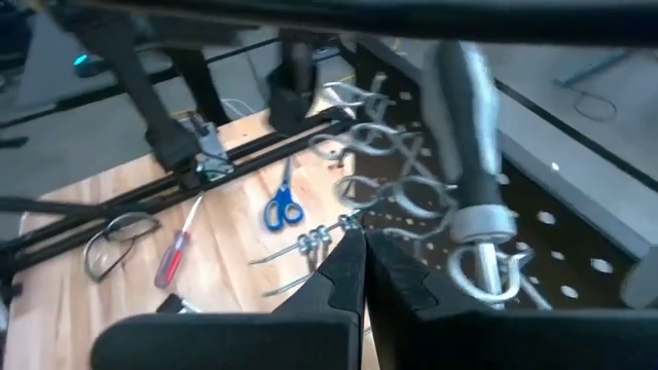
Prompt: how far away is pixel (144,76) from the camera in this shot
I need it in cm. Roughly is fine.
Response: 50 cm

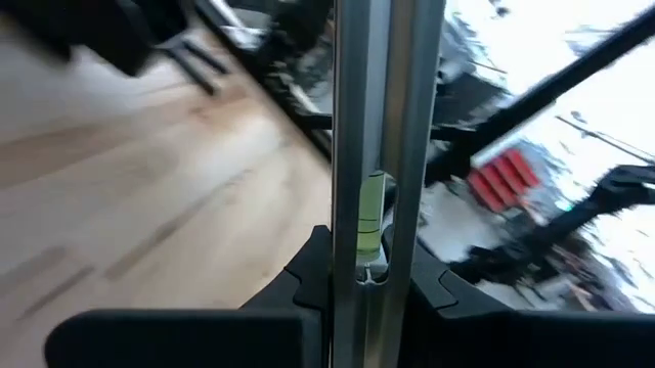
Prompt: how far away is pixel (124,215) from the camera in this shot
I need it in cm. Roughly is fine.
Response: 25 cm

